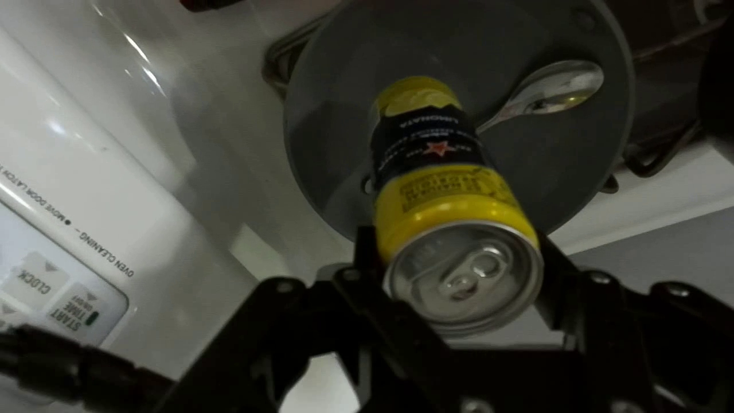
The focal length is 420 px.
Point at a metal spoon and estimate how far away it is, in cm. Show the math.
Position in the image: (565, 86)
Edges: (532, 73), (544, 114)
Apparent size = √((544 − 532)² + (114 − 73)²) = 43 px
True size ≈ 2.8 cm
Distance = focal length × true size / apparent size = 420 × 2.8 / 43 = 27.3 cm
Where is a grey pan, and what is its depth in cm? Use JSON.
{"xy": [550, 172], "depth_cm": 29.4}
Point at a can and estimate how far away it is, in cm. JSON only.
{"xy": [436, 149], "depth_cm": 16.1}
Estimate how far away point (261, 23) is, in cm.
28.9
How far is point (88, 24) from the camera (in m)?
0.28
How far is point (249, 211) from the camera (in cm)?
36.2
